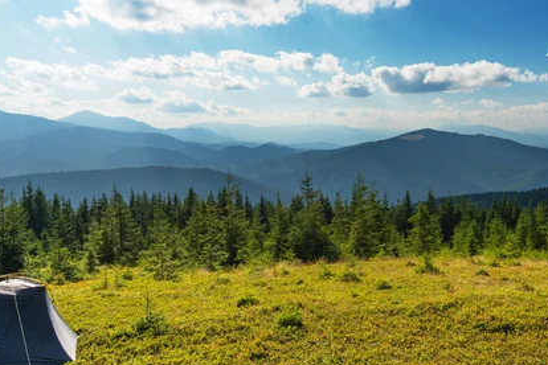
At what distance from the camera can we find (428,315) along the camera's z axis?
14.5 m

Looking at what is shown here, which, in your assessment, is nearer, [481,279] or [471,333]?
[471,333]

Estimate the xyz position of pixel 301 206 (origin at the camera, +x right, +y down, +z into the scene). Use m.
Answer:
(4.56, 4.28, 63.29)

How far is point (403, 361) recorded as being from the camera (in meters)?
11.4

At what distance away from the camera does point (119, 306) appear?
17565 millimetres

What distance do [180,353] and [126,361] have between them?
5.64 feet

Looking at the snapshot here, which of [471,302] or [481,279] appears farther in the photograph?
[481,279]

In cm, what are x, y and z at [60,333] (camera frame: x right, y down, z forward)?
(-748, 532, 1278)

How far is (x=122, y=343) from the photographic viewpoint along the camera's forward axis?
13.2 m

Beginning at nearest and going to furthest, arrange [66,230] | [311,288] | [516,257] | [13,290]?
[13,290] → [311,288] → [516,257] → [66,230]

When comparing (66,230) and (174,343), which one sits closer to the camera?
(174,343)

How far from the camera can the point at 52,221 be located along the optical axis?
77042 mm

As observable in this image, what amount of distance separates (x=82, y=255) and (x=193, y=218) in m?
13.8

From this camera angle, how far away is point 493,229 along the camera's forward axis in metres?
52.0

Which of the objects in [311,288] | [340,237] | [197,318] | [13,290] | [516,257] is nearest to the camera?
[13,290]

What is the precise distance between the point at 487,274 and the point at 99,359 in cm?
2028

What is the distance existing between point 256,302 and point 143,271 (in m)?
18.4

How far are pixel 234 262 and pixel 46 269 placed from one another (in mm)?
18469

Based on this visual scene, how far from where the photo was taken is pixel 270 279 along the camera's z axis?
22.5 metres

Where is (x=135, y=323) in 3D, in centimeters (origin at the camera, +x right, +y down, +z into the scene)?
(-535, 546, 1418)

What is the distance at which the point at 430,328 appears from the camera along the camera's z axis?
13524 millimetres

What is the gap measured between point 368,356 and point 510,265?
19202 mm

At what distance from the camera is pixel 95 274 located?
35.3 m
